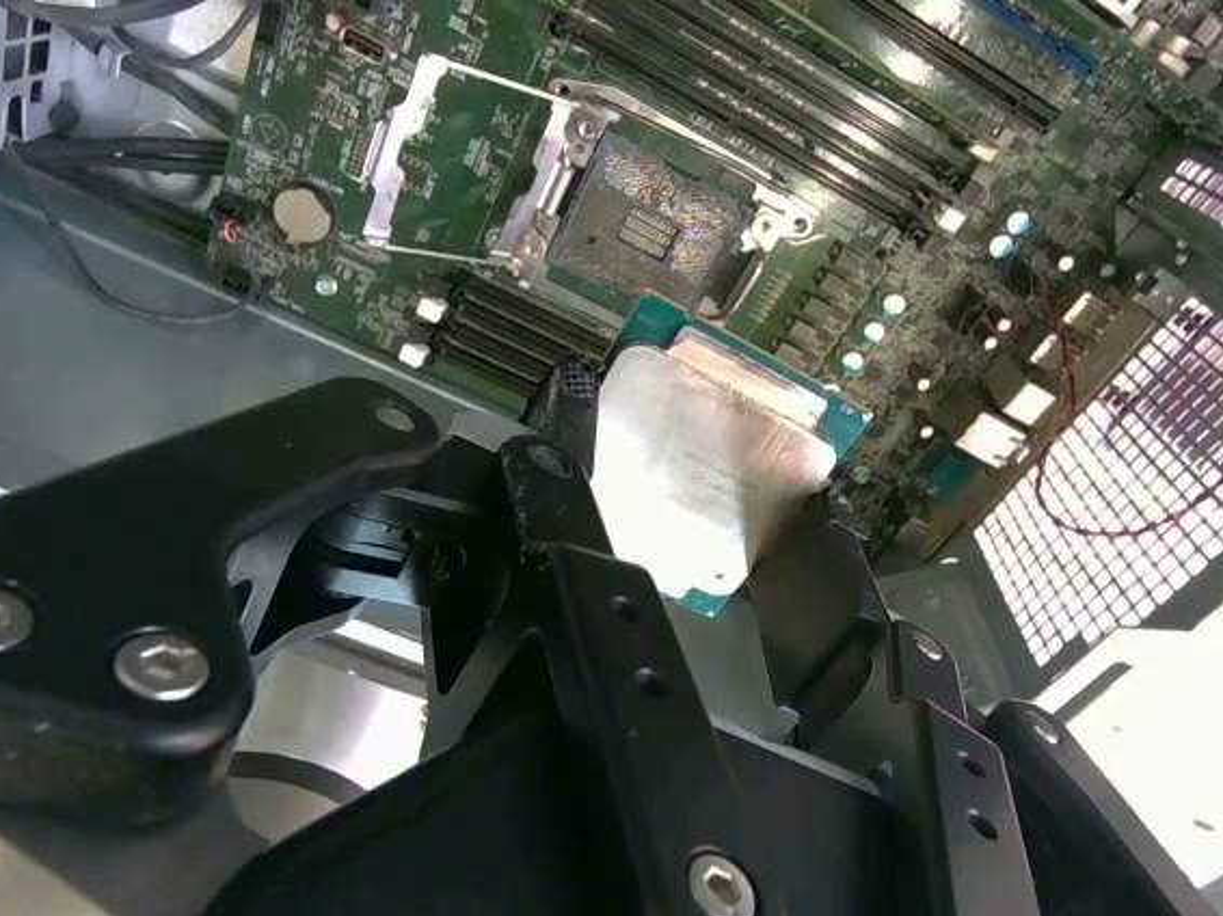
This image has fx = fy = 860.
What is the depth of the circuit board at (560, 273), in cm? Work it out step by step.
Real size ≈ 32.3 cm
Edge pixels: (251, 273), (1129, 273)
Apparent size = 1129 - 251 = 878 px
Depth = focal length × real size / apparent size = 860 × 32.3 / 878 = 31.6 cm
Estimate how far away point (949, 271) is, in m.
0.314
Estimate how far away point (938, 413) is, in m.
0.342
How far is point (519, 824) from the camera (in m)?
0.069
